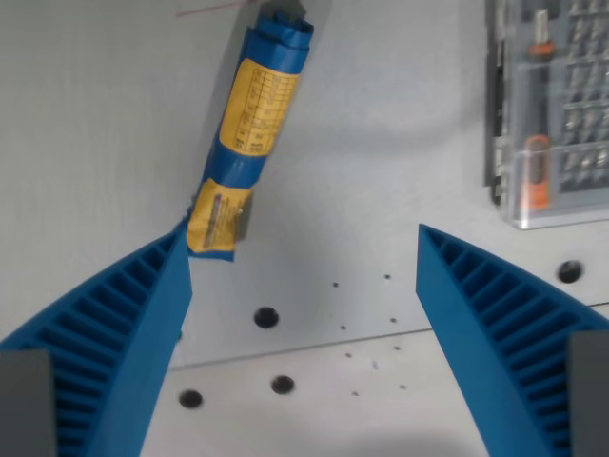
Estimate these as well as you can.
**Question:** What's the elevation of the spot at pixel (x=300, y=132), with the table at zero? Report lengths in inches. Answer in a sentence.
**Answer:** Relative to the table, the height of the spot at pixel (x=300, y=132) is 0.0 inches.

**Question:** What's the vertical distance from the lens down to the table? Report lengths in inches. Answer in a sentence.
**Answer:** The lens's height over the table is 13.4 inches.

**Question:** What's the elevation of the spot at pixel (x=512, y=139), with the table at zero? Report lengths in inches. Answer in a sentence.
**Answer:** The spot at pixel (x=512, y=139) is 0.7 inches above the table.

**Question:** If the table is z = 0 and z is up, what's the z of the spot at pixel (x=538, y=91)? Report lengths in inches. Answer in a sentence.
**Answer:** Relative to the table, the height of the spot at pixel (x=538, y=91) is 0.7 inches.

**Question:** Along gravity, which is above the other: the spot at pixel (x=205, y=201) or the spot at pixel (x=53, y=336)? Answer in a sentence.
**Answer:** The one that's higher is the spot at pixel (x=53, y=336).

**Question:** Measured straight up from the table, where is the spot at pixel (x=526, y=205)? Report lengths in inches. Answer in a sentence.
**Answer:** Measured up from the table, the spot at pixel (x=526, y=205) is at 0.9 inches.

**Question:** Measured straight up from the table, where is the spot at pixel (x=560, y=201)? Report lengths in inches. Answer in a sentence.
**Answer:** Measured up from the table, the spot at pixel (x=560, y=201) is at 0.8 inches.

